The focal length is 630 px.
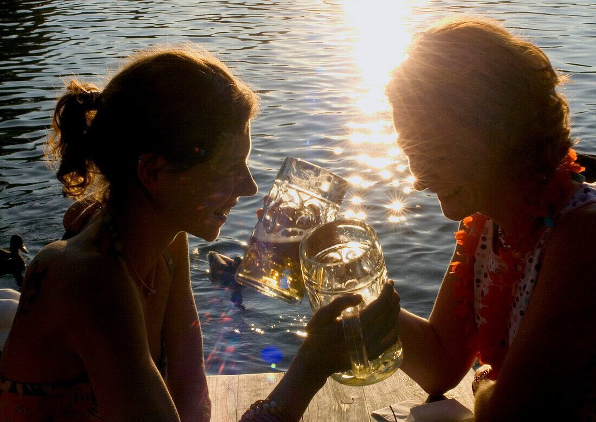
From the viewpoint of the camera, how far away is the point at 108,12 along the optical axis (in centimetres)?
2323

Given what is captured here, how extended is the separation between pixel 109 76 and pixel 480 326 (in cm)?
171

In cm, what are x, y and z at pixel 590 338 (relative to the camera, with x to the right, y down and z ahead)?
(91, 40, 195)

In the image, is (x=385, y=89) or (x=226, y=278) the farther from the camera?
(x=226, y=278)

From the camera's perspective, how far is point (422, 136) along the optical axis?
7.07 feet

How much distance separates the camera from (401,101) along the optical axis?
218 centimetres

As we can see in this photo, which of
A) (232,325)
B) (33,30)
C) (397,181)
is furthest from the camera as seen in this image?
(33,30)

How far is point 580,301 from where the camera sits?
6.28 feet

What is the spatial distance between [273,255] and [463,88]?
0.92 metres

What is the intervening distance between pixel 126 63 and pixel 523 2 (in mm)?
19744

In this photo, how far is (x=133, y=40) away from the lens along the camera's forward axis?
17062mm

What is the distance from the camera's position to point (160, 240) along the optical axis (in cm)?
233

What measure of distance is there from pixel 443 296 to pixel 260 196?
5.31 metres

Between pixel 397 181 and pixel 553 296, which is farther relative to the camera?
pixel 397 181

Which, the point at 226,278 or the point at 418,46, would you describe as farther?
the point at 226,278

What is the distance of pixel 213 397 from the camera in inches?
118

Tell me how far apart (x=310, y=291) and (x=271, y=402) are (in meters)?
0.39

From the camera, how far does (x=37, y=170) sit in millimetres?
9273

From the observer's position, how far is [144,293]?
2.47 metres

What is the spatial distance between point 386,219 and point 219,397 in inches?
170

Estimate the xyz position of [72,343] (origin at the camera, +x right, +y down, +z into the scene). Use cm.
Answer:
(-69, 41, 194)

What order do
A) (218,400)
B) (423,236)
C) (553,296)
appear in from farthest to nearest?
(423,236), (218,400), (553,296)

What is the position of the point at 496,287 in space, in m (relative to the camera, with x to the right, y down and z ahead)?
(0.75, 0.29, 2.37)
